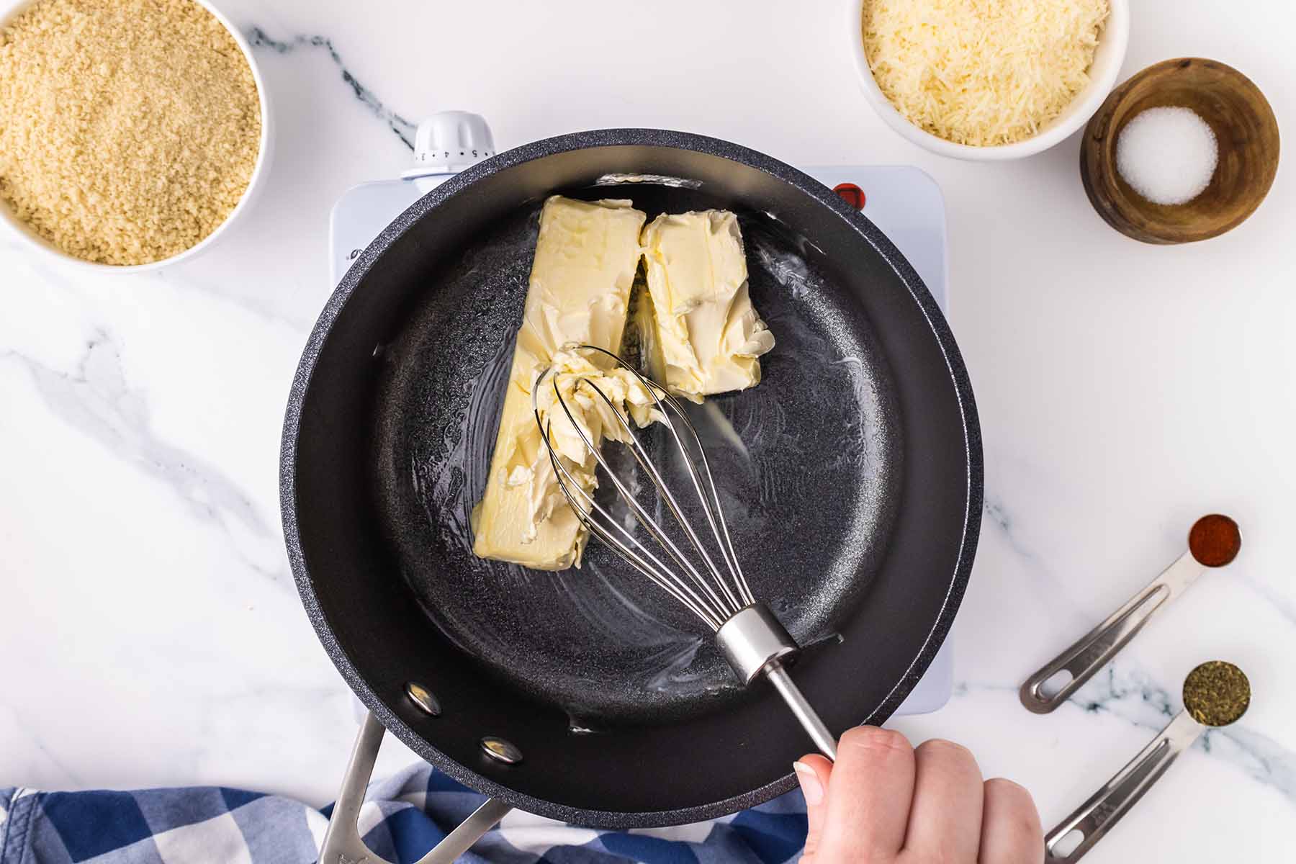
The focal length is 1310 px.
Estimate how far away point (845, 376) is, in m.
0.45
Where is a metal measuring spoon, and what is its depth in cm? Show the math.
Location: (1133, 614)
Endpoints: (1027, 708), (1237, 523)
Apparent span = √((1237 − 1027)² + (708 − 523)²) = 280 px
Actual span ≈ 10.2 cm
Depth = focal length × actual span / apparent span = 1310 × 10.2 / 280 = 47.7 cm
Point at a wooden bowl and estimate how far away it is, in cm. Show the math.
Location: (1230, 132)
Endpoints: (1090, 202), (1266, 104)
Apparent span = √((1266 − 1090)² + (202 − 104)²) = 201 px
Actual span ≈ 7.0 cm
Depth = focal length × actual span / apparent span = 1310 × 7.0 / 201 = 45.6 cm
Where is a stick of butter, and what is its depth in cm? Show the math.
Location: (552, 322)
Endpoints: (513, 561), (596, 201)
Apparent span = √((596 − 513)² + (561 − 201)²) = 369 px
Actual span ≈ 11.9 cm
Depth = focal length × actual span / apparent span = 1310 × 11.9 / 369 = 42.2 cm
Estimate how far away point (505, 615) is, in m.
0.45
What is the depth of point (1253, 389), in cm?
48.2
